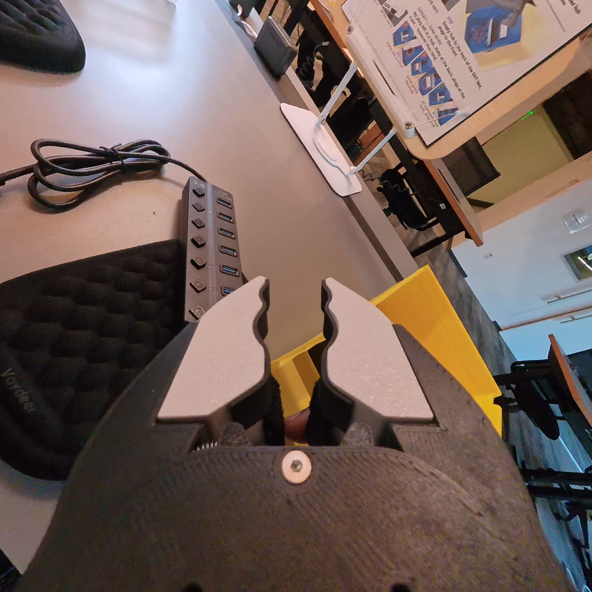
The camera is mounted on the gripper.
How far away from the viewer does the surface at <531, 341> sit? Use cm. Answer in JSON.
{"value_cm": 405.8}
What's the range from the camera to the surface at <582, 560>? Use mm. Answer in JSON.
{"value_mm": 2391}
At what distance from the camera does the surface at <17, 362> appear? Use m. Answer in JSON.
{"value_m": 0.126}
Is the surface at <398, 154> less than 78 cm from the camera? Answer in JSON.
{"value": false}
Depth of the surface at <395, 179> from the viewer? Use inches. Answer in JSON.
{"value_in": 76.0}
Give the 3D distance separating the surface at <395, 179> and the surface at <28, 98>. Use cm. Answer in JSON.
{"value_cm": 212.9}
